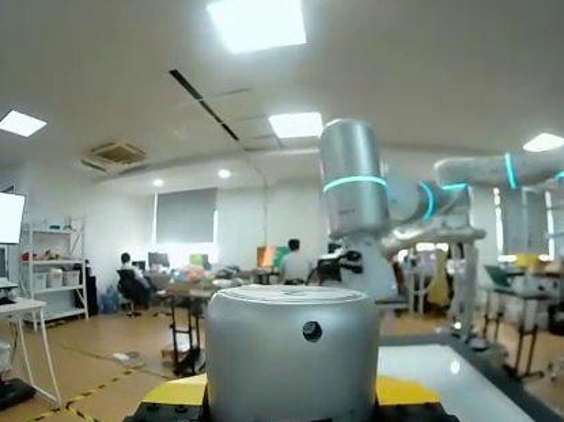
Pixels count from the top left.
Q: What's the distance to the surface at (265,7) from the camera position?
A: About 60.8 inches
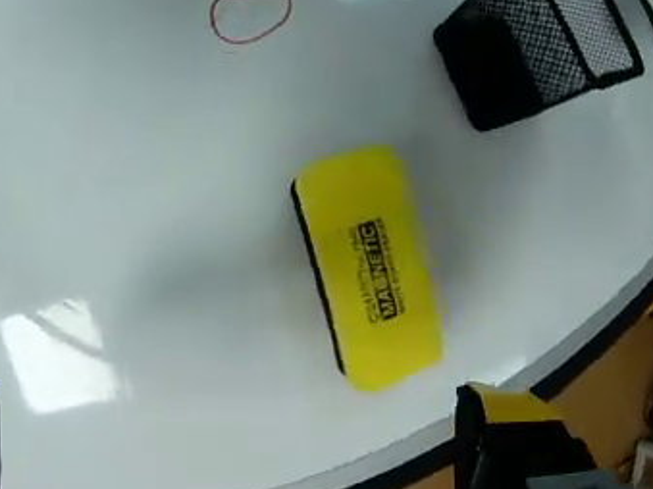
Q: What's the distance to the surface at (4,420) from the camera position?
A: About 6.1 inches
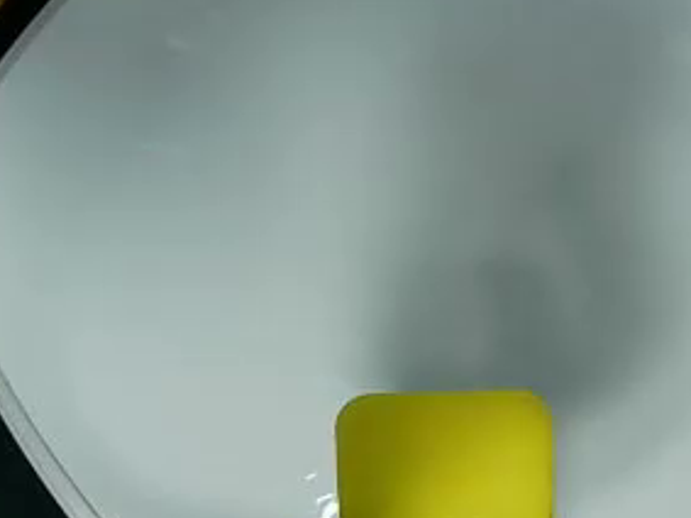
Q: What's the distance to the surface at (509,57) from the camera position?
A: About 7.1 inches
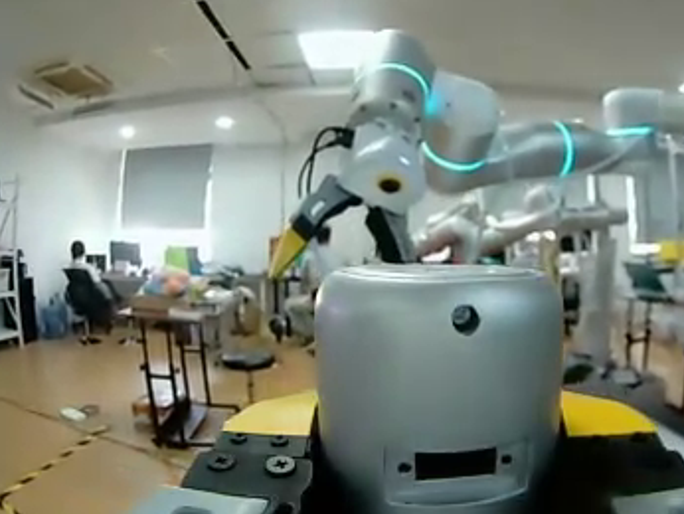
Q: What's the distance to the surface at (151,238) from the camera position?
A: About 188.2 inches
